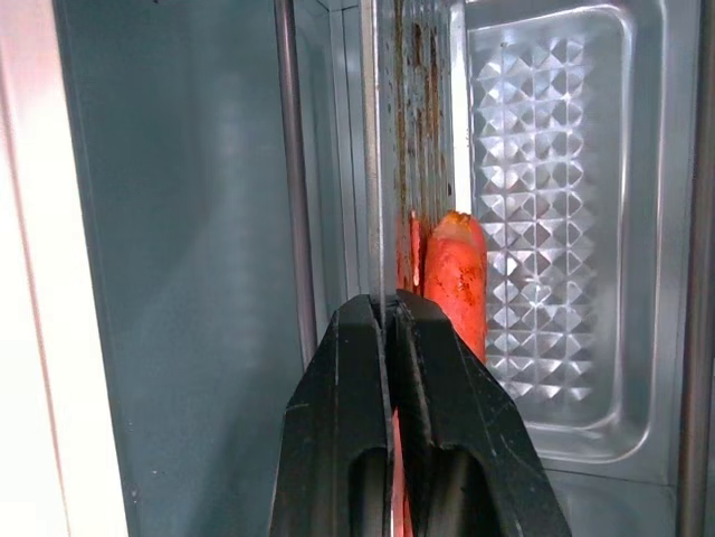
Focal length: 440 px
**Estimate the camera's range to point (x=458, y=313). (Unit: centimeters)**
13.2 centimeters.

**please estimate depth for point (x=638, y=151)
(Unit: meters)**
0.229 meters.

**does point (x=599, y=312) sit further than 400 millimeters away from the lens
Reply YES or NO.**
NO.

